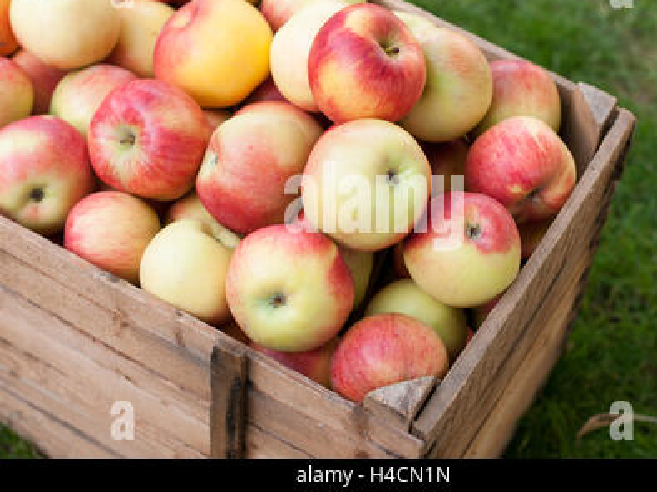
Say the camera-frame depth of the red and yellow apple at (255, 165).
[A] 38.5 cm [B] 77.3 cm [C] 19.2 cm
B
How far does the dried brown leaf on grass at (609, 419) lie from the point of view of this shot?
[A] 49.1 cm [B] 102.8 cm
B
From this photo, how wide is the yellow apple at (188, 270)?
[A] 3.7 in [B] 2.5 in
B
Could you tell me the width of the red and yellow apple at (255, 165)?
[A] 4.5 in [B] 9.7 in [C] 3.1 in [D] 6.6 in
C
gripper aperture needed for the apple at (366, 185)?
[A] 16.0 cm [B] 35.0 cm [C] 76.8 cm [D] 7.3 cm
D
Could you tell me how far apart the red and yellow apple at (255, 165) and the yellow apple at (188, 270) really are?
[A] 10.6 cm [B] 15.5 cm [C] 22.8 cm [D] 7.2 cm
D
